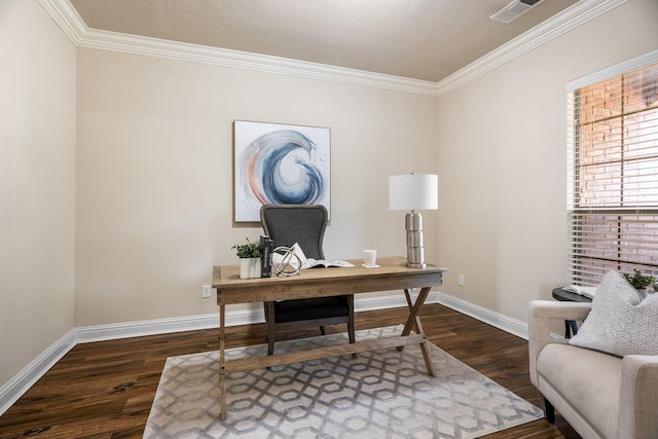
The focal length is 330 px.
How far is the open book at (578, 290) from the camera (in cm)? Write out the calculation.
Opposite edges: (563, 289), (595, 291)
Physical size: about 22.3 cm
Apparent size = sqrt((595 - 563)^2 + (291 - 289)^2) = 32 px
Distance from the camera = focal length * physical size / apparent size = 330 * 22.3 / 32 = 230.0 cm
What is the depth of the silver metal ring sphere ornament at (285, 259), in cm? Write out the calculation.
Opposite edges: (271, 261), (302, 261)
Physical size: about 19.1 cm
Apparent size = 302 - 271 = 31 px
Distance from the camera = focal length * physical size / apparent size = 330 * 19.1 / 31 = 203.3 cm
